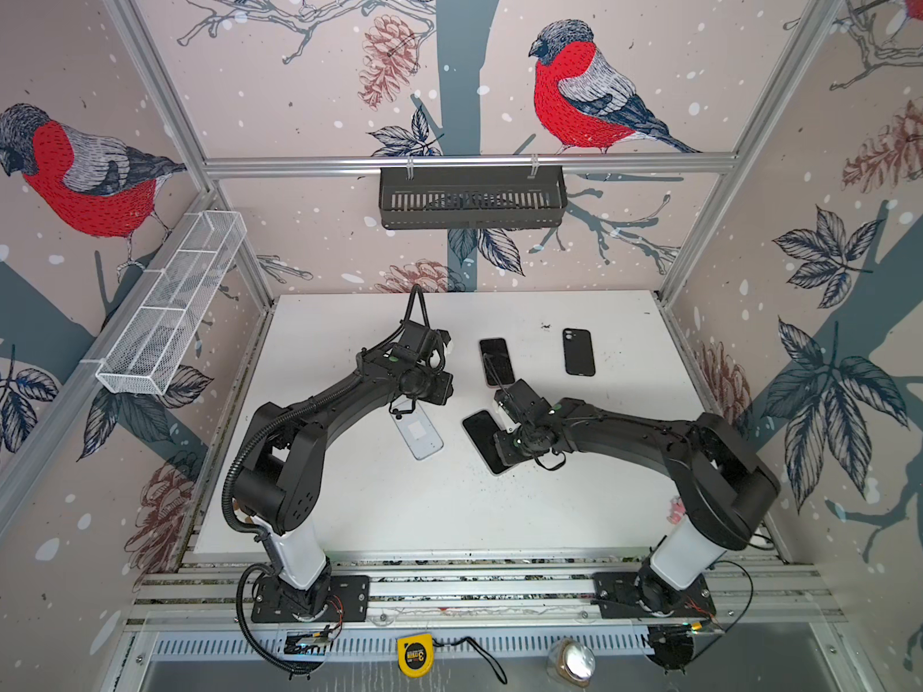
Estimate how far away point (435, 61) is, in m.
0.822
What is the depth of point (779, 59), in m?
0.798
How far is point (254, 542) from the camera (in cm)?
52.1
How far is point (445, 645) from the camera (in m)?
0.708
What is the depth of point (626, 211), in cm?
106.9
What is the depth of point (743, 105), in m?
0.865
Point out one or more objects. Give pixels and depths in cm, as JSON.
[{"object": "pink phone case", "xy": [498, 369], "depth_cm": 107.8}, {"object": "yellow tape measure", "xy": [411, 649], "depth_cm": 68.3}, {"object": "horizontal aluminium rail", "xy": [510, 162], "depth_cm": 98.6}]
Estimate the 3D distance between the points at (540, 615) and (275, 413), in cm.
59.3
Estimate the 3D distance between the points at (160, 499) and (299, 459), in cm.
55.9
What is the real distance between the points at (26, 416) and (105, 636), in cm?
40.4
